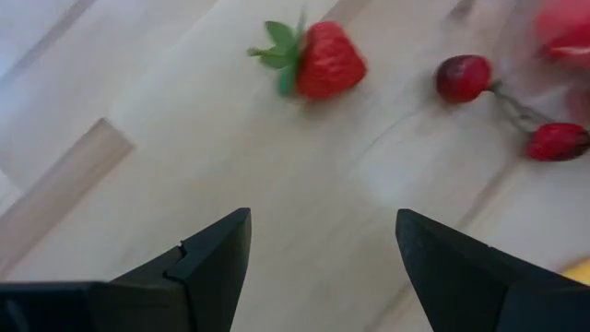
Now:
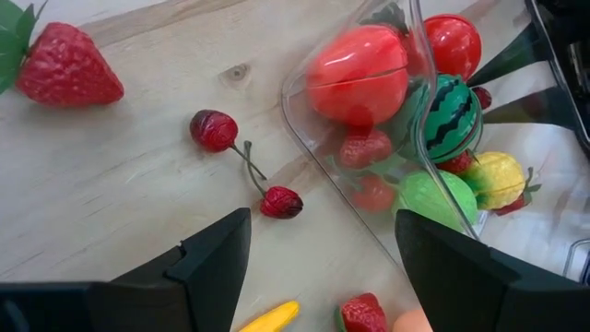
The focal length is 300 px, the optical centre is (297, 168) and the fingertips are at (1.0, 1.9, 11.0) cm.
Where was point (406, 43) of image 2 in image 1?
out of view
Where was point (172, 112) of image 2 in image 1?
[411, 73]
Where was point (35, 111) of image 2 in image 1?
[308, 107]
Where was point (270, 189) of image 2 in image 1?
[540, 128]
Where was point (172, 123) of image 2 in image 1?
[413, 84]
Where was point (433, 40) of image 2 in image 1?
out of view
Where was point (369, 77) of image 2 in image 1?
out of view
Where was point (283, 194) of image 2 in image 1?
[562, 131]
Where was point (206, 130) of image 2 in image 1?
[460, 78]
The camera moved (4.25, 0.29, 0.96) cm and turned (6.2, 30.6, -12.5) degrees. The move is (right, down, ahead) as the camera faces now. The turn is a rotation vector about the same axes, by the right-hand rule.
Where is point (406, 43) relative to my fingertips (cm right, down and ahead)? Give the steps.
Match in image 1: out of view, so can't triangulate
Depth ≈ 17.1 cm
Right of the camera = (x − centre x) × depth ÷ focal length = (406 − 297) × 17.1 ÷ 300 = 6.2 cm
Down from the camera = (y − centre y) × depth ÷ focal length = (43 − 168) × 17.1 ÷ 300 = -7.1 cm
Offset = (right, down, depth) − fingertips = (6.2, -7.1, 17.1) − (1.0, 1.9, 11.0) = (5.2, -9.0, 6.1) cm
Between the fingers? no
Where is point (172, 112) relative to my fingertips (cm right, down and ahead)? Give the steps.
Match in image 1: (411, 73)
Lens distortion: small
Corrected for the turn = (411, 73) rotated by (-6.2, -30.6, 12.5) degrees = (258, 120)
Disparity in x = 258 − 172 = 86 px
Pixels from centre = 258 − 297 = -39 px
Depth = (focal length × move right − pixels from centre × move ahead) ÷ disparity = (300 × 4.25 − (-39) × 0.96) ÷ 86 = (1275 − (-37.44)) ÷ 86 = 1312.44 ÷ 86 = 15.3 cm
Right of the camera = (x − centre x) × depth ÷ focal length = (172 − 297) × 15.3 ÷ 300 = -6.4 cm
Down from the camera = (y − centre y) × depth ÷ focal length = (112 − 168) × 15.3 ÷ 300 = -2.9 cm
Offset = (right, down, depth) − fingertips = (-6.4, -2.9, 15.3) − (1.0, 1.9, 11.0) = (-7.4, -4.8, 4.3) cm
Between the fingers? no
